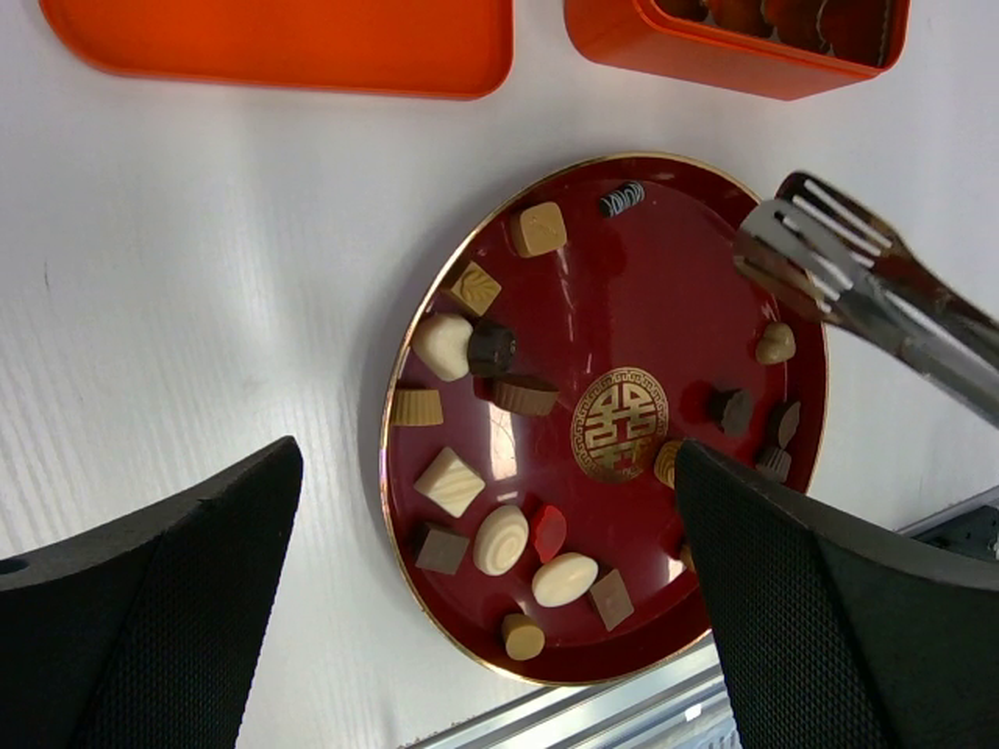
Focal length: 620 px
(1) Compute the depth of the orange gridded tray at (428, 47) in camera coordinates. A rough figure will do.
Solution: 28 centimetres.
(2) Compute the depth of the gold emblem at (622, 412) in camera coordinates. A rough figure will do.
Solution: 36 centimetres.
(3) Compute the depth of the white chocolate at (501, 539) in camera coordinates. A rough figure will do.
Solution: 32 centimetres.
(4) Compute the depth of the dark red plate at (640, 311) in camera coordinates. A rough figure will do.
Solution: 35 centimetres.
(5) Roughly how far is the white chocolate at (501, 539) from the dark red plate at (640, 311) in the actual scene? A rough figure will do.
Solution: Roughly 15 centimetres.
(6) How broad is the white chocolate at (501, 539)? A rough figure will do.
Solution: I'd say 4 centimetres.
